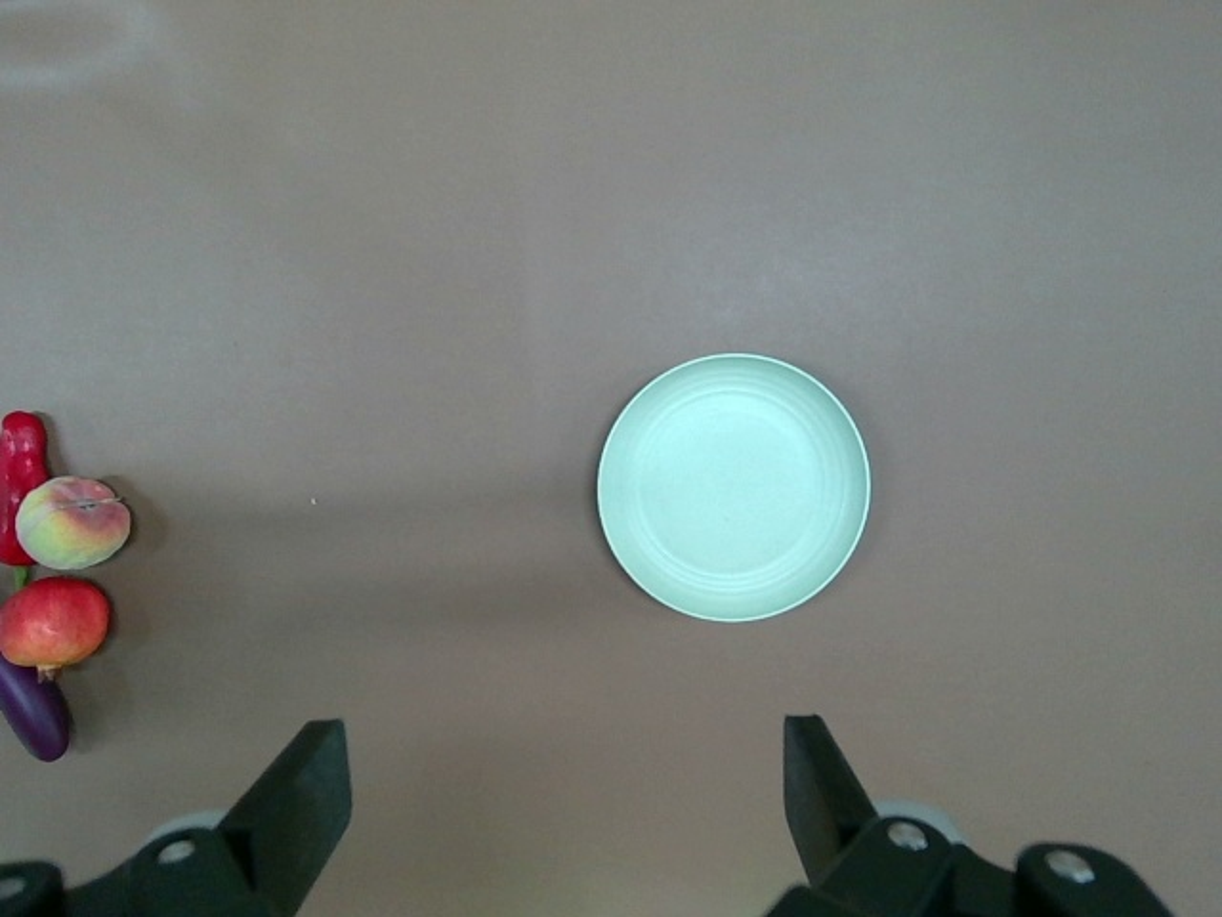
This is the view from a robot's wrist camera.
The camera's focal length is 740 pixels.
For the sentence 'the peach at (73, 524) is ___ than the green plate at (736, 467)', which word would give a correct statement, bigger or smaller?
smaller
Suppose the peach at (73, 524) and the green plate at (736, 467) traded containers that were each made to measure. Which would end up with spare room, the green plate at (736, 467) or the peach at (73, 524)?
the peach
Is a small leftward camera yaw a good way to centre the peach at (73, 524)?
yes
